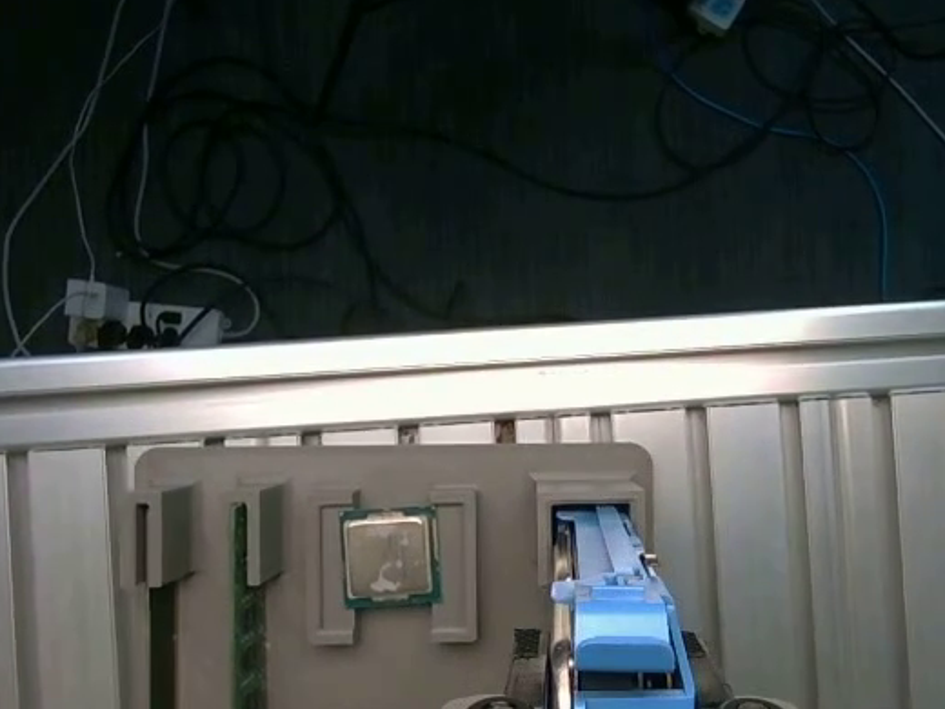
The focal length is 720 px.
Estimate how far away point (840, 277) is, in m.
1.151
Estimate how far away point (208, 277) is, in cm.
111.2
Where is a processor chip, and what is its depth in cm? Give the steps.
Location: (391, 559)
Endpoints: (387, 509), (393, 603)
Apparent size = √((393 − 387)² + (603 − 509)²) = 94 px
Actual size ≈ 3.6 cm
Distance from the camera = focal length × actual size / apparent size = 720 × 3.6 / 94 = 27.6 cm
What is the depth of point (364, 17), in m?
1.133
